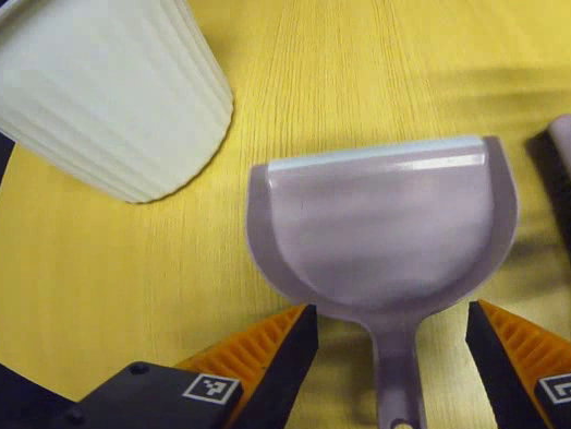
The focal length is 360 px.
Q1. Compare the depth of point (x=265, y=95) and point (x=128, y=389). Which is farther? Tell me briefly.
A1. That's point (x=265, y=95).

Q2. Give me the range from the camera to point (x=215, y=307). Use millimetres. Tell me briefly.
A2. Somewhere near 282 millimeters.

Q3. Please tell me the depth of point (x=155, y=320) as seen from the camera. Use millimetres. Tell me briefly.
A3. Its depth is about 298 millimeters.

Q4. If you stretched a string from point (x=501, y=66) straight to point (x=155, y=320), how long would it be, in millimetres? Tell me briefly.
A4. It comes to 440 millimeters.

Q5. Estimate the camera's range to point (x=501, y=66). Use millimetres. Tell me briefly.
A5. Depth: 272 millimeters.

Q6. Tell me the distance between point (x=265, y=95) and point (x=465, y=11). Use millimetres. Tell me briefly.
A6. My estimate is 270 millimeters.

